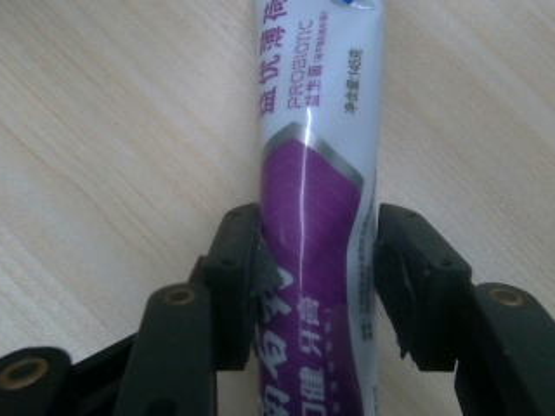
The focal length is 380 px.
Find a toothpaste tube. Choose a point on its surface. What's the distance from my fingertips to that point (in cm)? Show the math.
Where the fingertips would meet: at (313, 229), depth: about 11.2 cm
Toothpaste tube: at (318, 35), depth: about 8.4 cm
Forward = object depth - fingertip depth = 8.4 - 11.2 = -2.8 cm
Right of the fingertips: about -0.1 cm
Down from the fingertips: about -4.5 cm
Straight-line distance = sqrt(forward^2 + right^2 + down^2) = sqrt((-2.8)^2 + (-0.1)^2 + (-4.5)^2) = 5.3 cm
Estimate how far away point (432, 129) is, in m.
0.13
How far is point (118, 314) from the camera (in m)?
0.11
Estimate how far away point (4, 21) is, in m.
0.12
